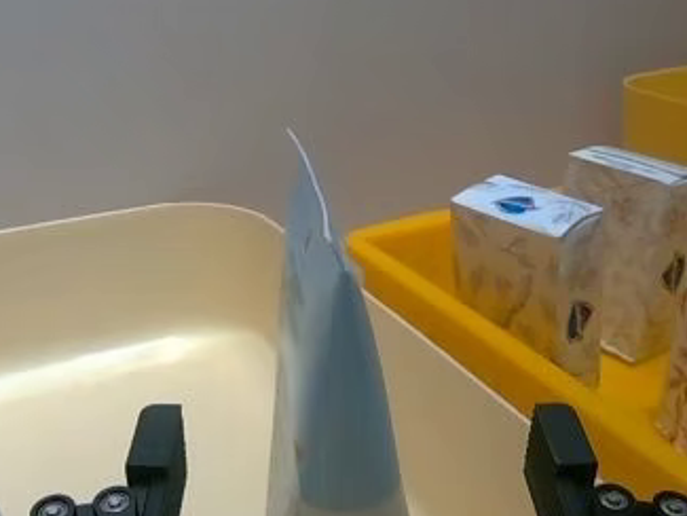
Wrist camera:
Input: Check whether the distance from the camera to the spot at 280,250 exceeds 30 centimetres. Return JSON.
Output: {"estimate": true}
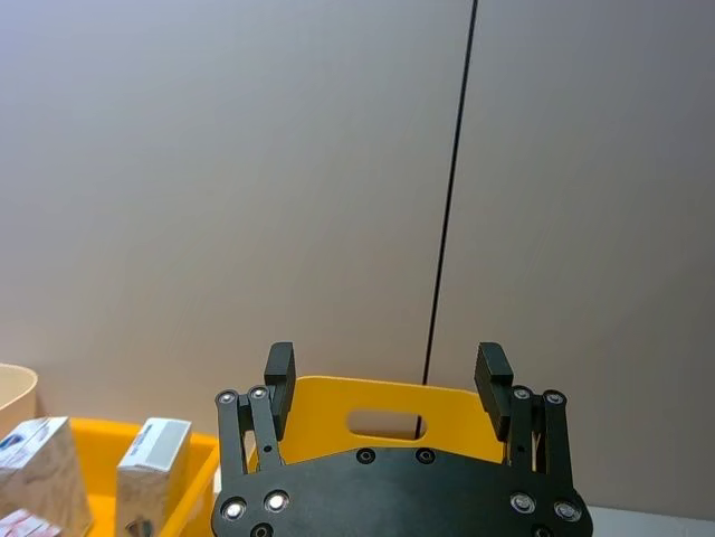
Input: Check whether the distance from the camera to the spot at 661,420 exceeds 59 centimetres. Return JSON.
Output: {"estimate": false}
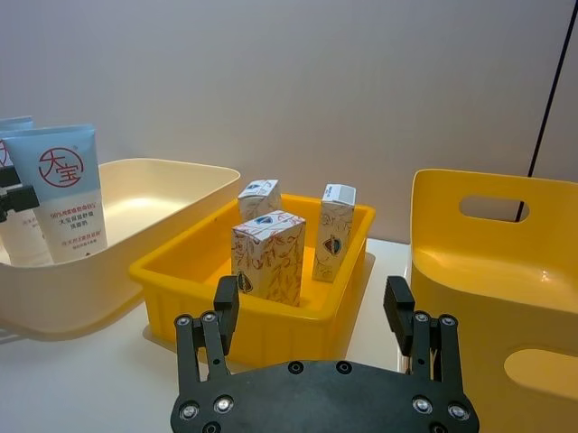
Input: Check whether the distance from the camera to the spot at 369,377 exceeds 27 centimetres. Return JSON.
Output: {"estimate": false}
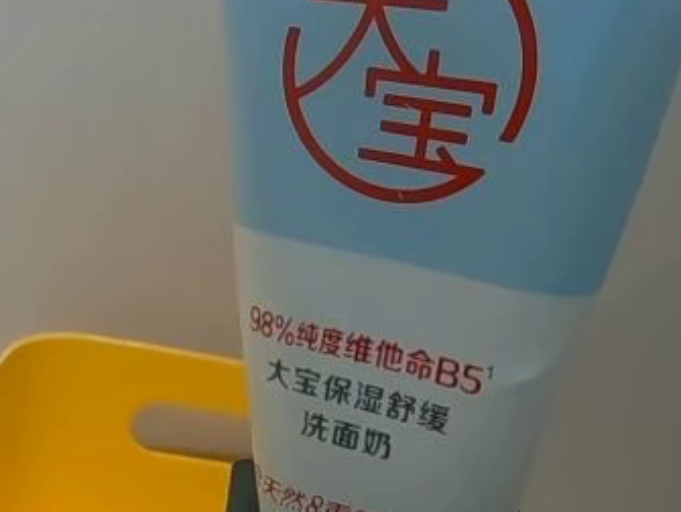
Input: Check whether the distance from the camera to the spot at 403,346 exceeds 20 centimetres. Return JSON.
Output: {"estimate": false}
